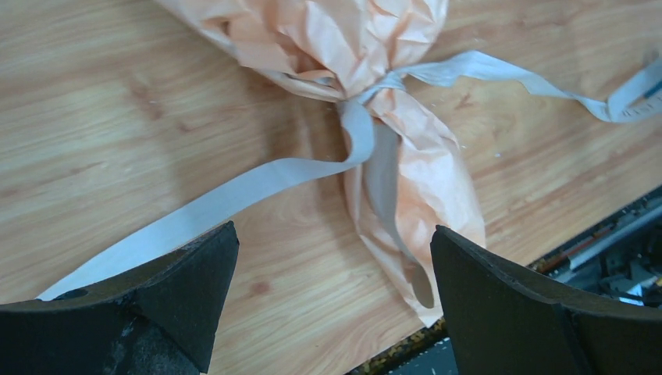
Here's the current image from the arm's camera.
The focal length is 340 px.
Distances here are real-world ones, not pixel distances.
Distance (the point at (570, 194), the point at (469, 125)): 0.176 meters
z offset the point at (290, 351) from the point at (501, 264): 0.198 meters
depth at the point at (4, 173): 0.215 meters
the point at (469, 125) vs the point at (282, 289) farther: the point at (469, 125)
